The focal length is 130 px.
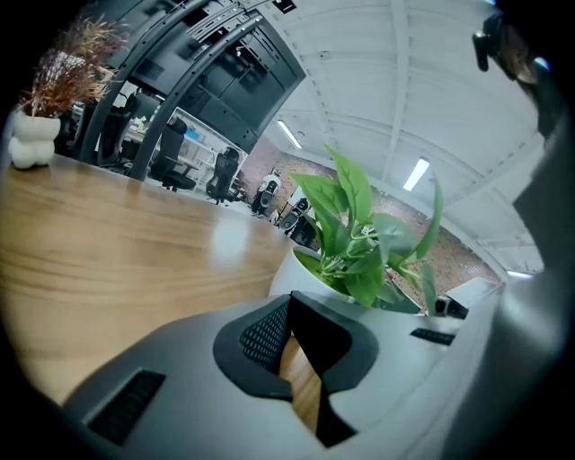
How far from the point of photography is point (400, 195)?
9.631ft

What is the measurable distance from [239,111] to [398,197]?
3978mm

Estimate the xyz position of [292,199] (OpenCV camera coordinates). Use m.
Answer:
(0.111, -0.828, 3.695)

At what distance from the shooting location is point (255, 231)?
40.3 cm

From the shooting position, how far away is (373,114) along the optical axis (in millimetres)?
1664

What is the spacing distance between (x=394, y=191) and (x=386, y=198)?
0.976 feet

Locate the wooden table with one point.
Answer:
[136, 243]

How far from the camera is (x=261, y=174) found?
4294 millimetres

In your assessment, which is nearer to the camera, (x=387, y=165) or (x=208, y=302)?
(x=208, y=302)

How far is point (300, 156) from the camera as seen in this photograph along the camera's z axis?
13.507 ft

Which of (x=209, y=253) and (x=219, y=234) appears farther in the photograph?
(x=219, y=234)

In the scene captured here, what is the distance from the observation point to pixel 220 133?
0.487 m

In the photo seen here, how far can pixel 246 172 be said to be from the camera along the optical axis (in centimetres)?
393.6

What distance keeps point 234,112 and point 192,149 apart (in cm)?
284.9

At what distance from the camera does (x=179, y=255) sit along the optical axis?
0.145 m

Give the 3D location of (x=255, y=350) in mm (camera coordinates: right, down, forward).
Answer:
(-19, 70, 61)

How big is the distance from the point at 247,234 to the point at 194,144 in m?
3.227

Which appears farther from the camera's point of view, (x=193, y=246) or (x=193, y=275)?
(x=193, y=246)
